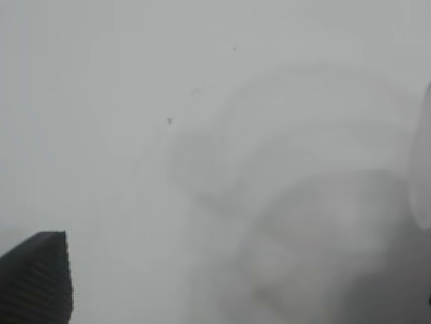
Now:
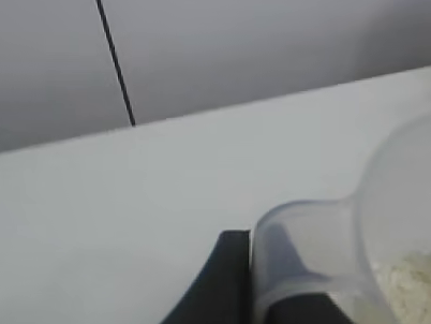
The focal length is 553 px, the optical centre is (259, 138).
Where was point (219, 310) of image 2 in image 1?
on the gripper
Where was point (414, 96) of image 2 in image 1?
out of view
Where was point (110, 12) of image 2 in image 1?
out of view
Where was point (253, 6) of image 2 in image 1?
out of view
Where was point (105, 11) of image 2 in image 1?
out of view
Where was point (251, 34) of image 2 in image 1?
out of view
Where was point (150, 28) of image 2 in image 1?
out of view
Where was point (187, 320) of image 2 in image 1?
on the gripper
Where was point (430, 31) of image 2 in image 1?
out of view
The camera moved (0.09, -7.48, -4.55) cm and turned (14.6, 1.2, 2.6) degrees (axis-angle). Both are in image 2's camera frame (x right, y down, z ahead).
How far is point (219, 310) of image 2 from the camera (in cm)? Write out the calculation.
In image 1: it moves with the camera, so can't triangulate
Estimated depth: about 8.6 cm
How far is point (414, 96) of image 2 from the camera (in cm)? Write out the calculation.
In image 1: out of view, so can't triangulate
Estimated depth: about 41.7 cm
